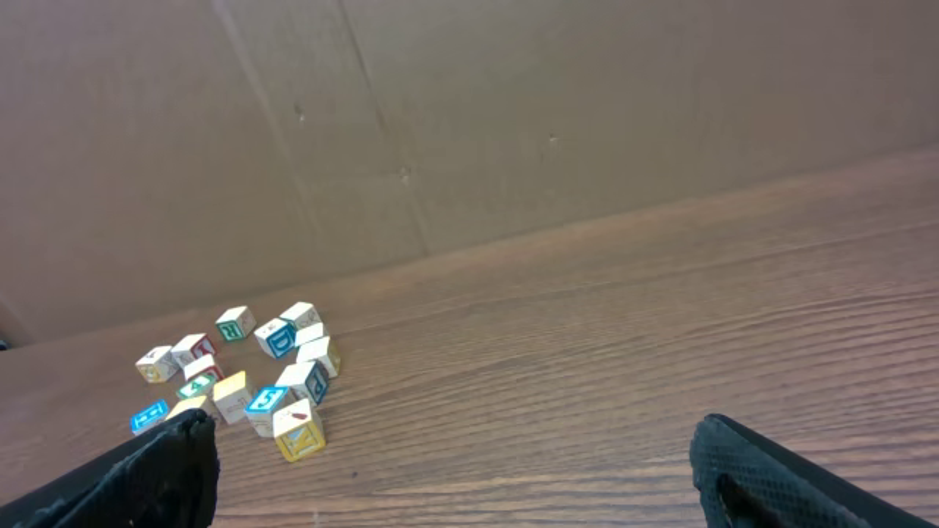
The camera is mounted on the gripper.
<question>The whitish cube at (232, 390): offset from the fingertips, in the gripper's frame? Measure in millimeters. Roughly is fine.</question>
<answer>Left: 214mm / down: 216mm / forward: 271mm.</answer>
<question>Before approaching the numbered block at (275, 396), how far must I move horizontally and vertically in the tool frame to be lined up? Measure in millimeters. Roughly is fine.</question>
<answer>Left: 164mm / down: 201mm.</answer>
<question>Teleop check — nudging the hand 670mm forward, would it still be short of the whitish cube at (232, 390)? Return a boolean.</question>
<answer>False</answer>
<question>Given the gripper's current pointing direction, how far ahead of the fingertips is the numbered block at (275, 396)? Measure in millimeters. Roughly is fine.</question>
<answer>247mm.</answer>
